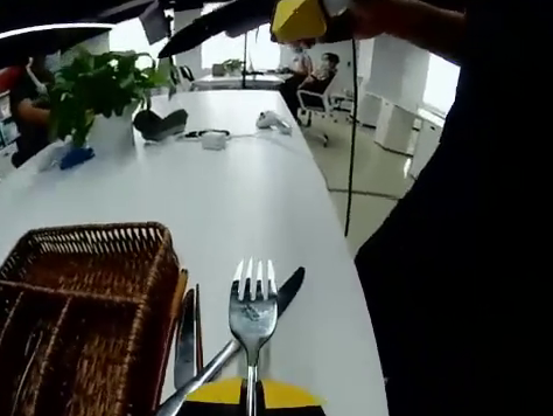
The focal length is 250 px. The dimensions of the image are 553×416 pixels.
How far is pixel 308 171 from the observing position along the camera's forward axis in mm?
495

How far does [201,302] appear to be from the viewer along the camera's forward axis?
0.733ft

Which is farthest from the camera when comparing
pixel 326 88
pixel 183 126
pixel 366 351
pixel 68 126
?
pixel 326 88

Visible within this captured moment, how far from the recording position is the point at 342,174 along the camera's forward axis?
2.214 meters

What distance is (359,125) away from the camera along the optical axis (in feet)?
13.398

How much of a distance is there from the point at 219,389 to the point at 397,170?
290.1 centimetres

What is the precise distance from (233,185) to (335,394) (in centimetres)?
34.9

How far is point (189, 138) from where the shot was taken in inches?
24.91

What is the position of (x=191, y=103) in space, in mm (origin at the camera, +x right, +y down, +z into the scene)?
(-417, -563, 1155)

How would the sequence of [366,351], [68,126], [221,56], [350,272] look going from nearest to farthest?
[366,351]
[350,272]
[68,126]
[221,56]

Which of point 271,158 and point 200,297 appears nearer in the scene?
point 200,297

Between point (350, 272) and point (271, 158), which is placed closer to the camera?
point (350, 272)

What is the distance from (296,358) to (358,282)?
11.9 cm

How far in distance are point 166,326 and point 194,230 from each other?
147mm

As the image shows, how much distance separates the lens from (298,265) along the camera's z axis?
27.7 centimetres

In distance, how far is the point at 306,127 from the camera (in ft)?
10.291

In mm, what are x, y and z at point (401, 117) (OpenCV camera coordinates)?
(1630, -1257, 2798)

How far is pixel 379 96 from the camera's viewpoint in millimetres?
3556

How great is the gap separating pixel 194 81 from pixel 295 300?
11.250ft

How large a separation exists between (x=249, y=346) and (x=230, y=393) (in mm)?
37

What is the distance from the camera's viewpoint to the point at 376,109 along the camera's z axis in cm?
379.4

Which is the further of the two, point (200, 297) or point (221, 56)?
point (221, 56)

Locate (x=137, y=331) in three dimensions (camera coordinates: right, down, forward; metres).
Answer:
(-0.100, 0.084, 0.139)
